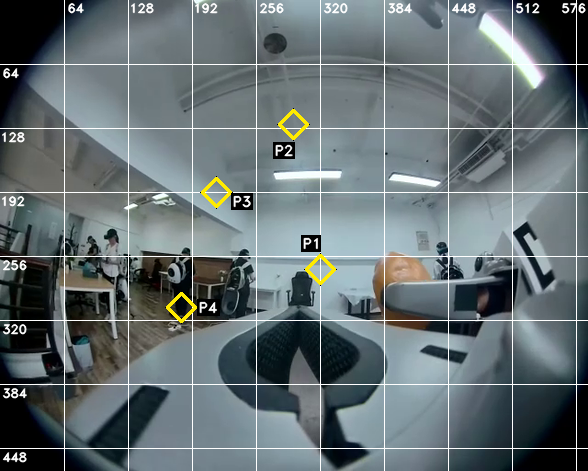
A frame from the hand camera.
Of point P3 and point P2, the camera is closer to point P2.
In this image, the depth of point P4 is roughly 2.45 metres.
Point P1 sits 3.64 metres from the camera.
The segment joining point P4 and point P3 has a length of 2.74 metres.
